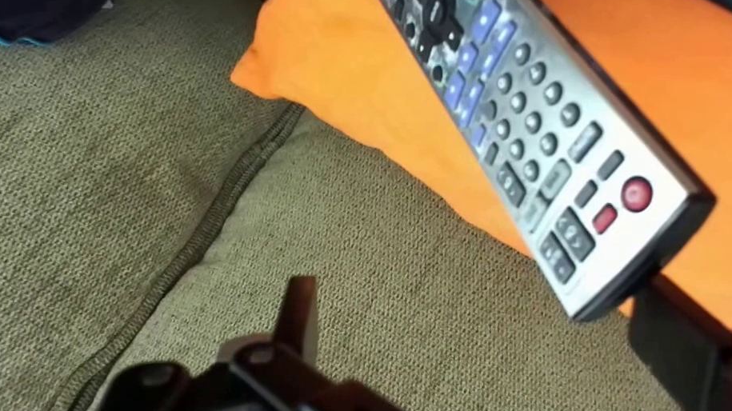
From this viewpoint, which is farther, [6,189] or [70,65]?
[70,65]

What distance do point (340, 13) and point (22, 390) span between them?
29.5 centimetres

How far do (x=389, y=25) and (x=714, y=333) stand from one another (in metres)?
0.203

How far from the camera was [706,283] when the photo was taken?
30.5cm

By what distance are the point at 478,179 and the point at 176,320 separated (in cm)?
22.3

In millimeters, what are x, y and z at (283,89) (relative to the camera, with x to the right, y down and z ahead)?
(-50, -71, 361)

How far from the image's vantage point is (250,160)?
1.557 ft

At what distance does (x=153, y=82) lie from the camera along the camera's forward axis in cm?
41.7

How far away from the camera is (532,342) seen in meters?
0.385

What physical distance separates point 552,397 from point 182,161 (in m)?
0.299

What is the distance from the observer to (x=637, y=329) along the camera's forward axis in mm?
158

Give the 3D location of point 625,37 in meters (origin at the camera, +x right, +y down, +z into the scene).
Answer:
(0.106, -0.069, 0.241)

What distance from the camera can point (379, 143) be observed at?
0.339 meters

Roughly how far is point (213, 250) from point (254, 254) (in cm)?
4.0

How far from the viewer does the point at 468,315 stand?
39.0cm

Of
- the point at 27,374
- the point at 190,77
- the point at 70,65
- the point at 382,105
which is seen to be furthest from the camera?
the point at 190,77

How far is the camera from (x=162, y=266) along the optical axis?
41.7cm

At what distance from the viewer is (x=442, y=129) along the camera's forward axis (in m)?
0.306

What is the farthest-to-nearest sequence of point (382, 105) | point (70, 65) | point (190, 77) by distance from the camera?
point (190, 77), point (70, 65), point (382, 105)

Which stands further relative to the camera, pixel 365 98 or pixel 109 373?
pixel 109 373

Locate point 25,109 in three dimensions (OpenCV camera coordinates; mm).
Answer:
(-217, -61, 376)

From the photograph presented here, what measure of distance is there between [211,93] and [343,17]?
17.9cm

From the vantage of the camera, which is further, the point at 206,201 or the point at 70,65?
the point at 206,201
